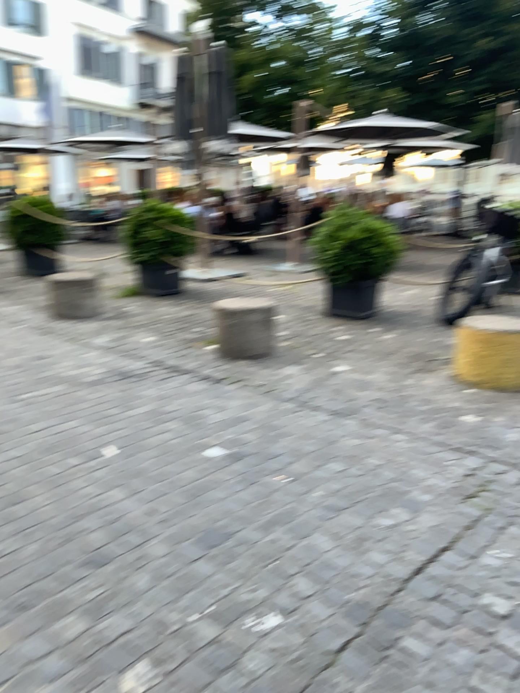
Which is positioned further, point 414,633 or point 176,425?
point 176,425

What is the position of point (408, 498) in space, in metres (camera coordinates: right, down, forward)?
(0.64, 0.68, 2.46)

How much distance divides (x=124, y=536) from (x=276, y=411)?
154 cm

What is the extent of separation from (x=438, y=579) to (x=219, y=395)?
2115 millimetres

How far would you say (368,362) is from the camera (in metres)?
4.31

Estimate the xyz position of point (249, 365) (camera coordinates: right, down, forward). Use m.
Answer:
(-0.07, 0.20, 4.40)

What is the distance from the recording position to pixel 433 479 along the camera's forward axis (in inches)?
102

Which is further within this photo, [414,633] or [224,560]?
[224,560]

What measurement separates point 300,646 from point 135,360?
320cm

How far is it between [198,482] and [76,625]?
926mm

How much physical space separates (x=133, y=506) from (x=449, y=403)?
2.10m

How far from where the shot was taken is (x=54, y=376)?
158 inches

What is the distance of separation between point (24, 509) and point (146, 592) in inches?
31.3

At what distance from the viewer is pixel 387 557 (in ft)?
6.74

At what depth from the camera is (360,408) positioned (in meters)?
3.59

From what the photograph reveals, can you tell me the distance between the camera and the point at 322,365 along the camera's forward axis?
430 cm

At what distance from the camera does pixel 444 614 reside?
176 cm

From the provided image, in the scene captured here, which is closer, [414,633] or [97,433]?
[414,633]

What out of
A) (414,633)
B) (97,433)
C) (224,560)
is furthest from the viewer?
(97,433)

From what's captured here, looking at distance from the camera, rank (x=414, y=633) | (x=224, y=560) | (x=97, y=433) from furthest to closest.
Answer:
(x=97, y=433), (x=224, y=560), (x=414, y=633)

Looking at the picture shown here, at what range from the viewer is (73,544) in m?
2.12

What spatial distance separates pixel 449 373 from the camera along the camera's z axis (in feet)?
13.4

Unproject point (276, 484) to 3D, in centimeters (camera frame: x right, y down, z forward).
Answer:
(8, 65, 258)
